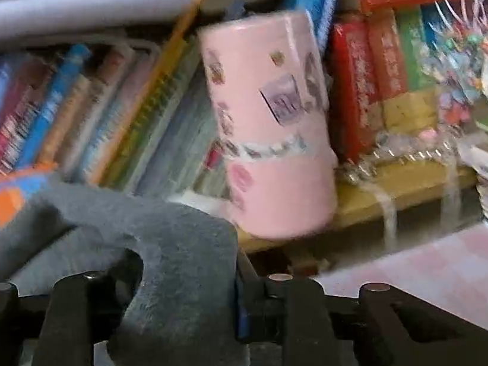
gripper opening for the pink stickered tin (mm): 83
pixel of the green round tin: Not visible
